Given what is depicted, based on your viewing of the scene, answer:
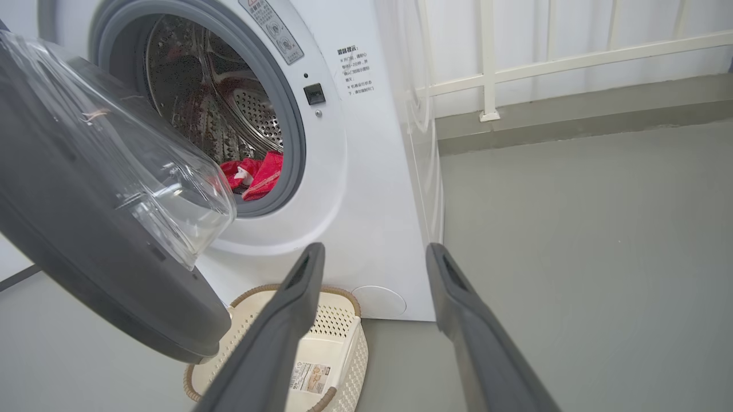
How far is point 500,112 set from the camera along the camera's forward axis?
119.3 centimetres

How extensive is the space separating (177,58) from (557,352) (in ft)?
3.22

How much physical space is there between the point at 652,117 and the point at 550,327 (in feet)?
3.01

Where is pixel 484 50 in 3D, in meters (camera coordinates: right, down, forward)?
(0.431, -0.660, 1.006)

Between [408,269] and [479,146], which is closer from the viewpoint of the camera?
[408,269]

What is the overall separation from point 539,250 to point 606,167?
42.7 centimetres

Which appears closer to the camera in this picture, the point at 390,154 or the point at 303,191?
the point at 390,154

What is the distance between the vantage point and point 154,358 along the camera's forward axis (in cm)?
71.8

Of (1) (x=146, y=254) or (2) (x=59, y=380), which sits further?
(2) (x=59, y=380)

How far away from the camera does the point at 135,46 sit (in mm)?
399

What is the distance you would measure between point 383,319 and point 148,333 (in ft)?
1.49

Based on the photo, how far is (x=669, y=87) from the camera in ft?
3.14

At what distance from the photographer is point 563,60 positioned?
1016mm

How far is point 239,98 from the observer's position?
76.3 centimetres

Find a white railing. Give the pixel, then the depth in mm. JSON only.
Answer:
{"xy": [572, 62], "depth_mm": 1010}

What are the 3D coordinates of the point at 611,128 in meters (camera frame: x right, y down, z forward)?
(0.849, -0.357, 0.943)

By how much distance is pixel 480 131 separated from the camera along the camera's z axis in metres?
1.09

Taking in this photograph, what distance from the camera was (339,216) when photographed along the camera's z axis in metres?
0.43
